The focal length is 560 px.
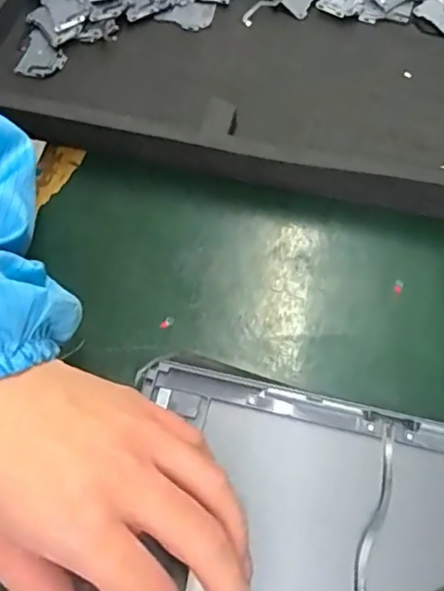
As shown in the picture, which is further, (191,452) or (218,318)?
(218,318)

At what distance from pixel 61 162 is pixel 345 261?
0.697ft

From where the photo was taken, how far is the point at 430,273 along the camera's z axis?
0.365 metres

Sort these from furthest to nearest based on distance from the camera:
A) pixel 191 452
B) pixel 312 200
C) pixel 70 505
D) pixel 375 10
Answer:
1. pixel 375 10
2. pixel 312 200
3. pixel 191 452
4. pixel 70 505

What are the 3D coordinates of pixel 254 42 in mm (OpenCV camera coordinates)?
(27, -205, 423)

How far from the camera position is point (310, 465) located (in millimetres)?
335

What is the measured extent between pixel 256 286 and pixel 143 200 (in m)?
0.101

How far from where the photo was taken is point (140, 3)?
426mm

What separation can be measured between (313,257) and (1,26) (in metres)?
0.304

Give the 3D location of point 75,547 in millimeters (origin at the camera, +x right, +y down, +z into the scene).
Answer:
(-54, 88, 238)

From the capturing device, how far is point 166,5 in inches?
16.77

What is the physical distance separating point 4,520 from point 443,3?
455mm

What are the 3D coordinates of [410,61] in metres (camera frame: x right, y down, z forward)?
(0.149, -0.182, 0.410)

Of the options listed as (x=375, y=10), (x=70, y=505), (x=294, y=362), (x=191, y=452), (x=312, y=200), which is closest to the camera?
(x=70, y=505)

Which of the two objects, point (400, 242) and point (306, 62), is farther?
point (306, 62)

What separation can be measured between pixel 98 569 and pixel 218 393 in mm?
101

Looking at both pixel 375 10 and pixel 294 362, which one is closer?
pixel 294 362

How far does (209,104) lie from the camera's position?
1.238 feet

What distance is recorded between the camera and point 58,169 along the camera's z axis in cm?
39.7

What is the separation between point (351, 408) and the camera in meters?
0.312

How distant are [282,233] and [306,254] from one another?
0.87 inches

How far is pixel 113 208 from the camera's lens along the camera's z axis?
386 millimetres

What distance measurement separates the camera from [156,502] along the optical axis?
252mm
